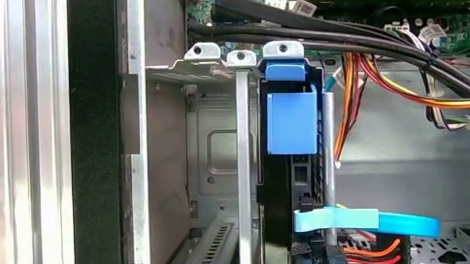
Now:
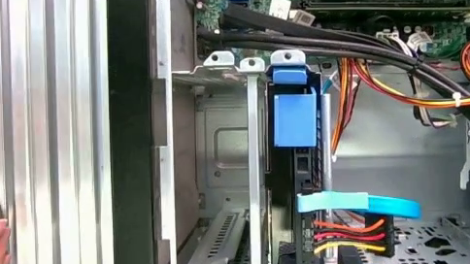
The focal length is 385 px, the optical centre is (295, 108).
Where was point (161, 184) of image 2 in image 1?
[133, 200]
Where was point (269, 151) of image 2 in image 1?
[261, 159]
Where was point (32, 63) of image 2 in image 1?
[11, 60]
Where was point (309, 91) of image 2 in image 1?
[308, 89]
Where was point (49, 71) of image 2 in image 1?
[29, 68]
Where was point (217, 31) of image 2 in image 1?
[209, 24]
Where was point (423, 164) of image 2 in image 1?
[437, 170]
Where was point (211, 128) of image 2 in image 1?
[204, 131]
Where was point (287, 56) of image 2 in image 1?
[283, 48]
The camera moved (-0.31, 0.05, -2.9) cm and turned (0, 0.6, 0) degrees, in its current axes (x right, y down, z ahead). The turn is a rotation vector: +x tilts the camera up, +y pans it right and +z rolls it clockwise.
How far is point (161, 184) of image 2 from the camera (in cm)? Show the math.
In image 1: (133, 200)
Lens distortion: small
Corrected for the turn = (133, 200) rotated by (0, -0.6, 0) degrees = (128, 200)
Disparity in x = 128 − 161 = -33 px
Pixels from centre = 128 − 295 = -167 px
Depth = (focal length × move right − pixels from centre × move ahead) / disparity = (385 × (-0.31) − (-167) × (-2.9)) / (-33) = (-119.35 − 484.3) / (-33) = -603.65 / (-33) = 18.3 cm
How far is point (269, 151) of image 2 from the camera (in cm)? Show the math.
In image 1: (261, 159)
Lens distortion: small
Corrected for the turn = (261, 159) rotated by (0, -0.6, 0) degrees = (257, 159)
Disparity in x = 257 − 269 = -12 px
Pixels from centre = 257 − 295 = -38 px
Depth = (focal length × move right − pixels from centre × move ahead) / disparity = (385 × (-0.31) − (-38) × (-2.9)) / (-12) = (-119.35 − 110.2) / (-12) = -229.55 / (-12) = 19.1 cm
